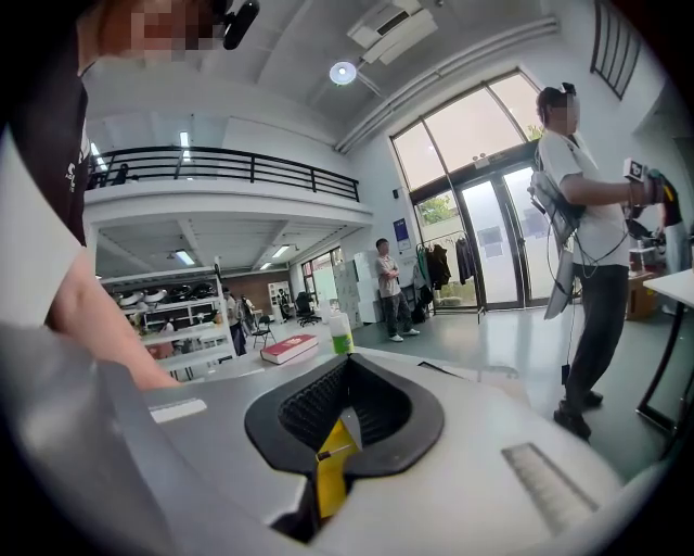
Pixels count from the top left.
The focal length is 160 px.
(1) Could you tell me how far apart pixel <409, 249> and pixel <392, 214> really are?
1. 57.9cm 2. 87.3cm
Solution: 2. 87.3cm
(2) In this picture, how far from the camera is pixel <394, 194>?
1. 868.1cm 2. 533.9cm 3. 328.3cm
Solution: 3. 328.3cm
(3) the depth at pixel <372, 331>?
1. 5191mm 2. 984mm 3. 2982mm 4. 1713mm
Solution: 3. 2982mm
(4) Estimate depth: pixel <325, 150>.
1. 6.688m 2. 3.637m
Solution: 2. 3.637m
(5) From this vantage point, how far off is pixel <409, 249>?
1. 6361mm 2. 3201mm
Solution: 2. 3201mm
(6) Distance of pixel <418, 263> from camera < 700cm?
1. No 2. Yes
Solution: 2. Yes
